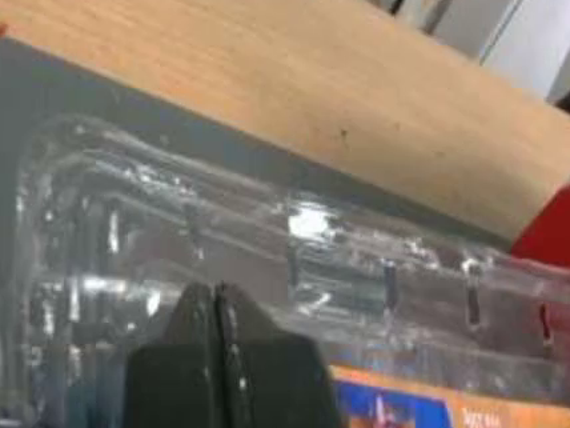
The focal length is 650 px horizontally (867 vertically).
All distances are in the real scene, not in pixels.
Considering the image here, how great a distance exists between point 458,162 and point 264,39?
15.1cm

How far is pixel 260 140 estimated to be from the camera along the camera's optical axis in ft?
1.072

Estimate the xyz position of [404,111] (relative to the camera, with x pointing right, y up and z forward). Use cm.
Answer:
(8.0, 5.3, 47.9)

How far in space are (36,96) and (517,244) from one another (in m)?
0.249

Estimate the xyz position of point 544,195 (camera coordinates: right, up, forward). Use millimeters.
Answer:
(190, 9, 531)

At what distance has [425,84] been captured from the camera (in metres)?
0.550

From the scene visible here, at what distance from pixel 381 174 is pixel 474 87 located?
0.914 feet

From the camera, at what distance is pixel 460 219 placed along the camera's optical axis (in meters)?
0.408

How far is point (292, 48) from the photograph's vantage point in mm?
434

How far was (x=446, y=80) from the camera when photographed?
593 mm

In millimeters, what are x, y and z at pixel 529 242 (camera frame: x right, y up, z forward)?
(121, -11, 357)

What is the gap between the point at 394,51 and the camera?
560mm

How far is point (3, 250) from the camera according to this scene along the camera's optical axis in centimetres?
18.7

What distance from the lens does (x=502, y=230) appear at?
43.4 centimetres

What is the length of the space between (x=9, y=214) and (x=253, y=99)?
0.178 metres

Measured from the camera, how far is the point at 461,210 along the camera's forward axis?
42.0cm
